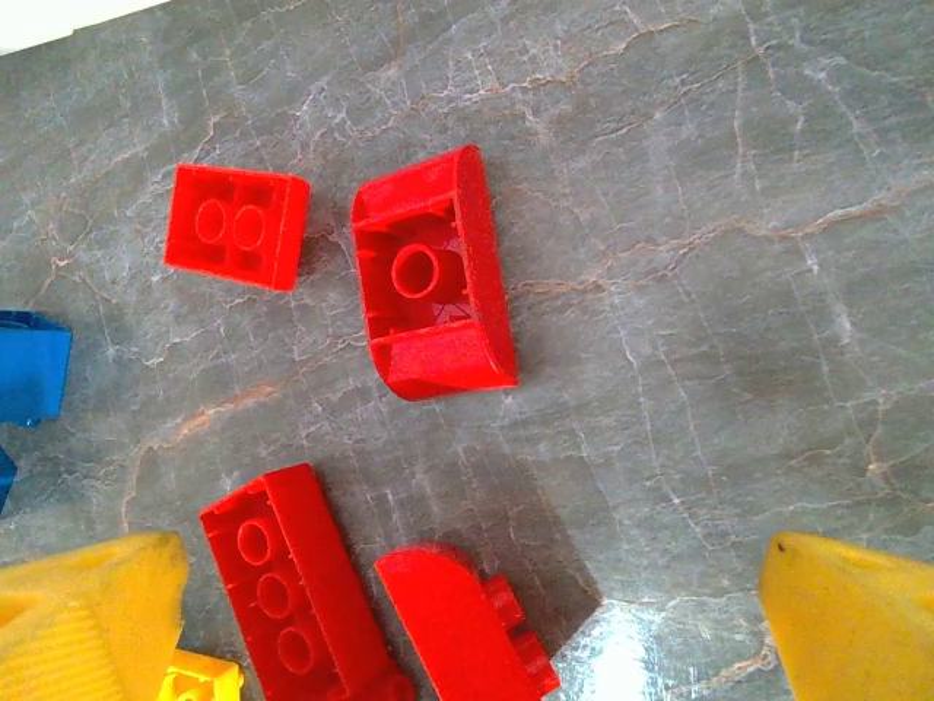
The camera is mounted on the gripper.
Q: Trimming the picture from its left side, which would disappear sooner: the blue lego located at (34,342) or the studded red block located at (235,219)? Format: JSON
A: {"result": "the blue lego"}
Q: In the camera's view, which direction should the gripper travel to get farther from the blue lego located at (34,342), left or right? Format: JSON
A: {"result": "right"}
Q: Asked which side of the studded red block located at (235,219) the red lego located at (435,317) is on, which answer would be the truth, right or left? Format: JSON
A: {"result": "right"}
